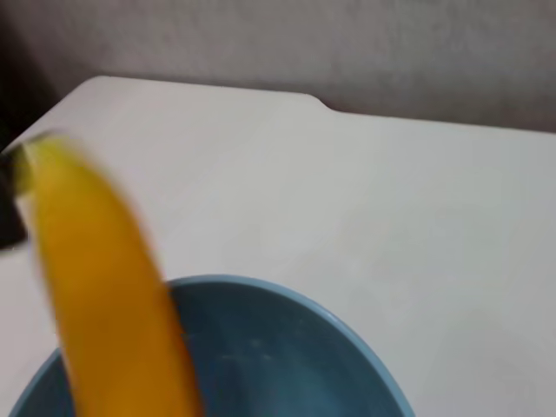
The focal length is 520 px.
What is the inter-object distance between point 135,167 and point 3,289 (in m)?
0.161

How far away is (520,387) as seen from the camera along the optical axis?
280 millimetres

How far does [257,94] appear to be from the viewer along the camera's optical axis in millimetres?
553

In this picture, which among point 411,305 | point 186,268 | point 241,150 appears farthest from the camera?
point 241,150

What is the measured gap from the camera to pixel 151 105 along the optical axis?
603 millimetres

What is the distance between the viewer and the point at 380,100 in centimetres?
48.8

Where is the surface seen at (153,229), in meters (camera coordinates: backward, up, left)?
(-0.452, -0.017, 0.112)

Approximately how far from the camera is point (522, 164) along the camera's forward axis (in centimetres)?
38.5

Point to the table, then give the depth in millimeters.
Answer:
[347, 191], 416 millimeters

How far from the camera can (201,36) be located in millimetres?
542

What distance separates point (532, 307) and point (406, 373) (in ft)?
0.272

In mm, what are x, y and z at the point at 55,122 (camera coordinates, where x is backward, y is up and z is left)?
(-643, 105, 277)

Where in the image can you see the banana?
[113,286]

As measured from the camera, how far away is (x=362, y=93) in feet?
1.612

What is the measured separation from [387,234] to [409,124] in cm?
12.2

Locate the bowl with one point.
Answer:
(287,347)

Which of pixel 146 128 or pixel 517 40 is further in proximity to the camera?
pixel 146 128

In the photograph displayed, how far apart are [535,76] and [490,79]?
0.108 feet

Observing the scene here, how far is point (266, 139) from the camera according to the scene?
0.495 metres

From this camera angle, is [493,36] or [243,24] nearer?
[493,36]
